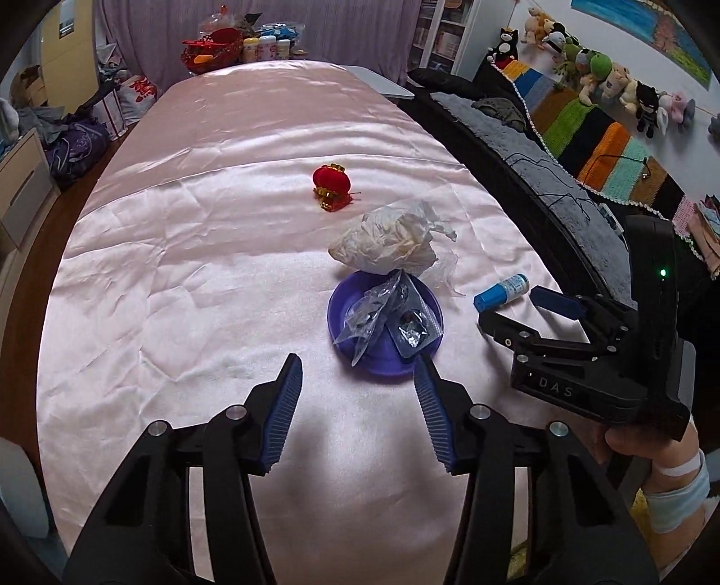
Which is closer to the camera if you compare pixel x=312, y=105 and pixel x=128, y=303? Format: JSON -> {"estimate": "pixel x=128, y=303"}
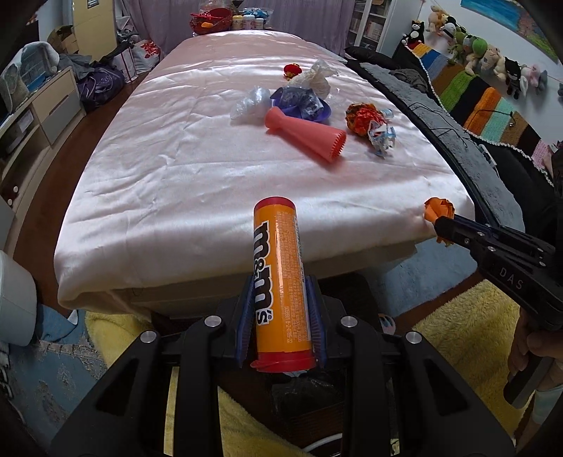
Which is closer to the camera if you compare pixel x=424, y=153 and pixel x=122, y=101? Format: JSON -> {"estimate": "pixel x=424, y=153"}
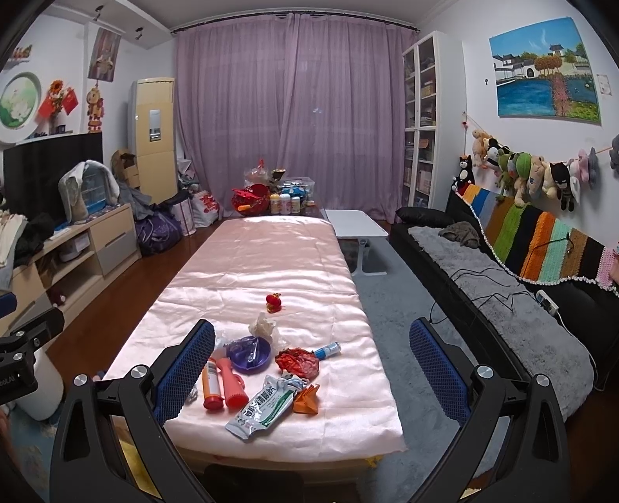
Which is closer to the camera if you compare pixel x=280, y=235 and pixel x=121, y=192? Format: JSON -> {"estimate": "pixel x=280, y=235"}
